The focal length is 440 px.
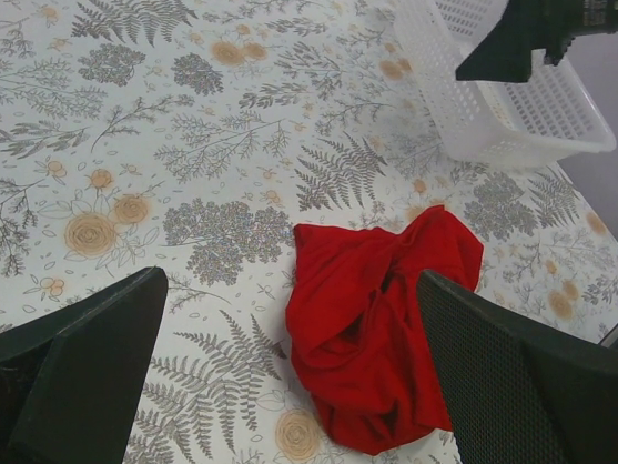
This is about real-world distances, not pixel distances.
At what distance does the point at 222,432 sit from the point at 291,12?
0.551m

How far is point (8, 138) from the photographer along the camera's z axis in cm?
35.8

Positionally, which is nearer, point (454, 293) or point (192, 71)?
point (454, 293)

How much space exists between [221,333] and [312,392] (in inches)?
3.49

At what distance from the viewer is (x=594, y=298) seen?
61.4cm

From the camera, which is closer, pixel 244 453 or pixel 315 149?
pixel 244 453

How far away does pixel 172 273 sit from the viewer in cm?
36.9

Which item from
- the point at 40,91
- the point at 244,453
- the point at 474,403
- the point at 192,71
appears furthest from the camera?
the point at 192,71

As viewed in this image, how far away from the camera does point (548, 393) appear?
7.4 centimetres

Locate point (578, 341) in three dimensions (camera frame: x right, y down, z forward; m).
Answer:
(0.053, 0.021, 0.087)

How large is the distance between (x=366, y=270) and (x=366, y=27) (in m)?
0.466

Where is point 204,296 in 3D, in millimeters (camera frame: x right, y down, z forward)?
(-90, 56, 372)

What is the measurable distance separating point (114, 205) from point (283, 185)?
0.563ft

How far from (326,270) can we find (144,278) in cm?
27.2

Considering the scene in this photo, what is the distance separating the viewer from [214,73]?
1.633 ft

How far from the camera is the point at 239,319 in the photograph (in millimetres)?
376

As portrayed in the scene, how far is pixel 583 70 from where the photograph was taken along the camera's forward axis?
0.716 meters

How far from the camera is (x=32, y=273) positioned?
1.051ft

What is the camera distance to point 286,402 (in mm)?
362

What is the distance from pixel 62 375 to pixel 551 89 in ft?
2.560

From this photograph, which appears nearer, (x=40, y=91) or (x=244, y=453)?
(x=244, y=453)

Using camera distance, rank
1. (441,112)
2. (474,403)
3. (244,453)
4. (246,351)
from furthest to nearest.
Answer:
1. (441,112)
2. (246,351)
3. (244,453)
4. (474,403)

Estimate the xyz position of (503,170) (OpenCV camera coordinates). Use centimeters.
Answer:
(29.2, -9.3, 66.2)
